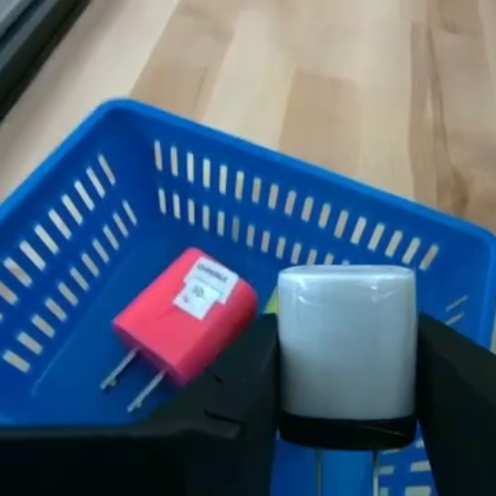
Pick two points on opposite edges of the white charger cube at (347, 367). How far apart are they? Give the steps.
True size ≈ 3.4 cm
Edge pixels: (347, 266), (347, 449)
Size in pixels = 449 − 266 = 183 px
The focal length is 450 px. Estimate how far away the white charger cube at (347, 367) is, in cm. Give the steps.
Distance from the camera = focal length × true size / size in pixels = 450 × 3.4 / 183 = 8.4 cm
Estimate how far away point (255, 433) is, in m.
0.068
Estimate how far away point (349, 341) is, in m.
0.084
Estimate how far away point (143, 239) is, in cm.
19.1
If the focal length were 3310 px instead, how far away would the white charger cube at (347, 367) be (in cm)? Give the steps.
Distance from the camera = focal length × true size / size in pixels = 3310 × 3.4 / 183 = 61.5 cm
